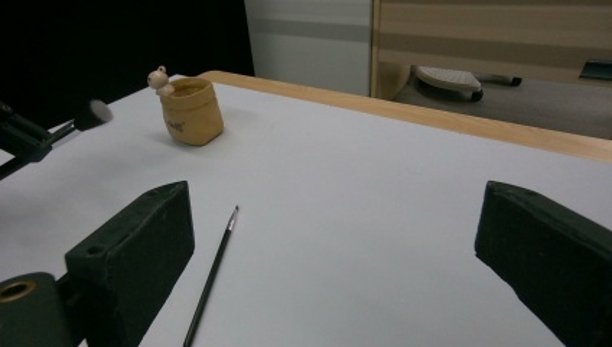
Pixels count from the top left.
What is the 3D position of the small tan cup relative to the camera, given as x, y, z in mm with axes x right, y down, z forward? [-151, -80, 421]
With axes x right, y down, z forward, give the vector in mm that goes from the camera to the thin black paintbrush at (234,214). [-74, 43, 327]
